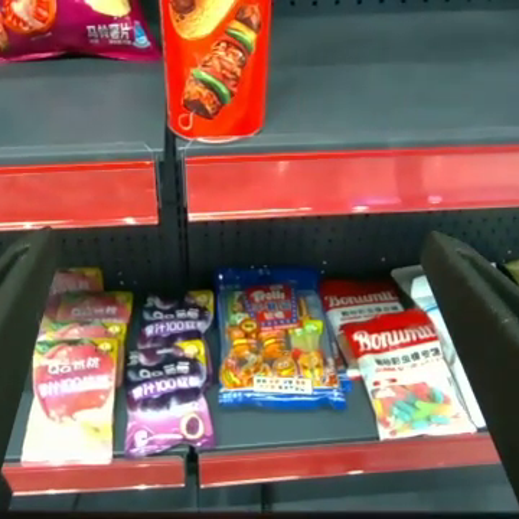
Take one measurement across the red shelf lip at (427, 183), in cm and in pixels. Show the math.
True size ~ 3.8 cm
Edges: (426, 149), (429, 209)
Size in pixels = sqrt((429 - 426)**2 + (209 - 149)**2) = 60 px
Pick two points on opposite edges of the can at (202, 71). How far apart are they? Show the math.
True size ~ 6.2 cm
Edges: (165, 71), (267, 71)
Size in pixels = 267 - 165 = 102 px
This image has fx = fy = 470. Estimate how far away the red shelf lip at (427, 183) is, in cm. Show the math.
Distance from the camera = focal length * true size / size in pixels = 470 * 3.8 / 60 = 29.8 cm
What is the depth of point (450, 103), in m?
0.338
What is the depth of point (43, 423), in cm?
59.0
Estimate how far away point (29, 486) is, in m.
0.571
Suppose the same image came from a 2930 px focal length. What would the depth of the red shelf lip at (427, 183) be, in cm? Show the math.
Distance from the camera = focal length * true size / size in pixels = 2930 * 3.8 / 60 = 185.6 cm
